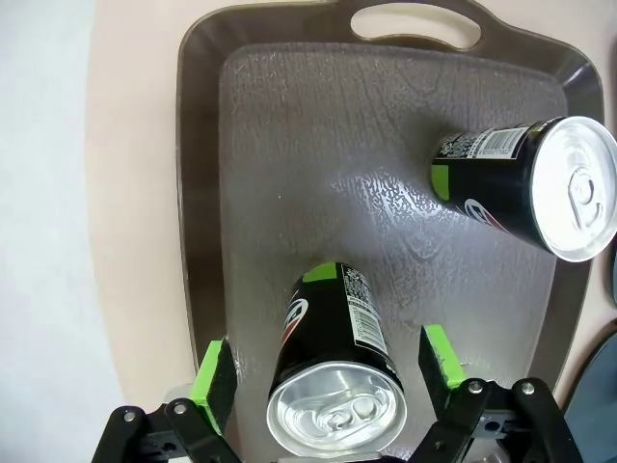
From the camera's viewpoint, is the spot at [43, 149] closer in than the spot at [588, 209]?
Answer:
No
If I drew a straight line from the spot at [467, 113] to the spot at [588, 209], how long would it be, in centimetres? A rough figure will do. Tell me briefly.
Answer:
They're about 13 cm apart.
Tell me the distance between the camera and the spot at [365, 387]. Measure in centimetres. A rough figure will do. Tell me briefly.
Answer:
The spot at [365, 387] sits about 12 cm away.
